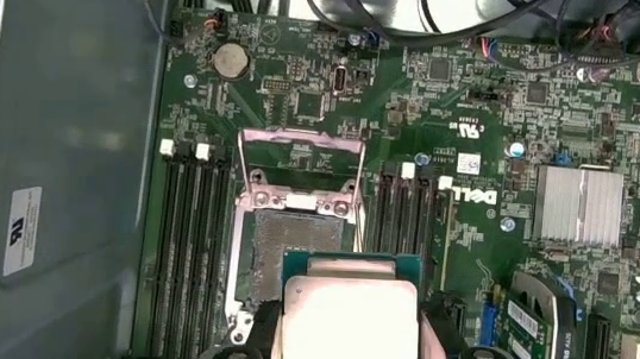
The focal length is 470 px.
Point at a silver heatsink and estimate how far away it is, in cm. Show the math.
Position in the image: (579, 201)
Edge pixels: (537, 202), (621, 209)
Apparent size = √((621 - 537)² + (209 - 202)²) = 84 px
Actual size ≈ 4.6 cm
Distance from the camera = focal length · actual size / apparent size = 470 · 4.6 / 84 = 25.7 cm
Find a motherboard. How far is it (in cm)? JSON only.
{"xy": [482, 175], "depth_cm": 27.7}
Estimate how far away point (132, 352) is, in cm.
27.6
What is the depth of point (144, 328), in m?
0.276
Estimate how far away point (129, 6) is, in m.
0.233
